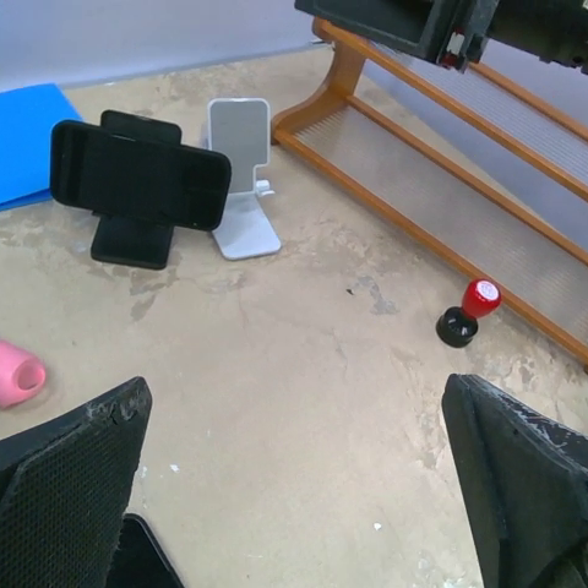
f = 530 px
(1) If the robot kept only the left half of the image, would the phone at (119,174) still be visible?
A) yes
B) no
Solution: A)
(2) After exchanging the two side halves of this picture, would the left half contain the phone?
A) yes
B) no
Solution: B)
